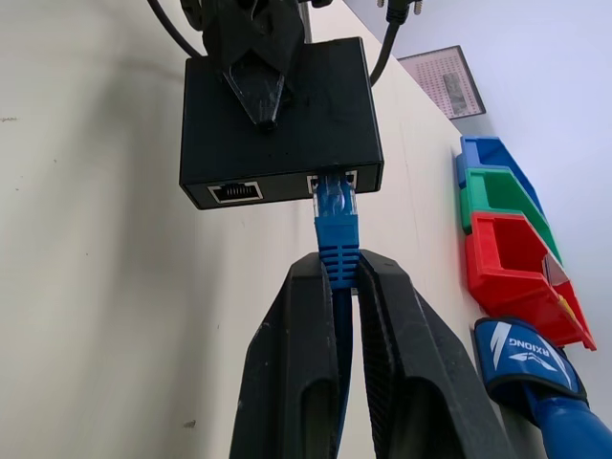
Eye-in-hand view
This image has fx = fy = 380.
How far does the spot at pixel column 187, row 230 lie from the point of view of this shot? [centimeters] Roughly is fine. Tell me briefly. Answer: Its depth is about 20 cm.
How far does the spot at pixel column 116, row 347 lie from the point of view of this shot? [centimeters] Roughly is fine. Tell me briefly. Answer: It's about 15 cm away.
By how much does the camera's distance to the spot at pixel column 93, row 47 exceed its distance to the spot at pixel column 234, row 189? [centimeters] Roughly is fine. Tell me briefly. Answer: Around 9 cm, I think.
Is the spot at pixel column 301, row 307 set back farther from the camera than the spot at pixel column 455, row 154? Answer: No
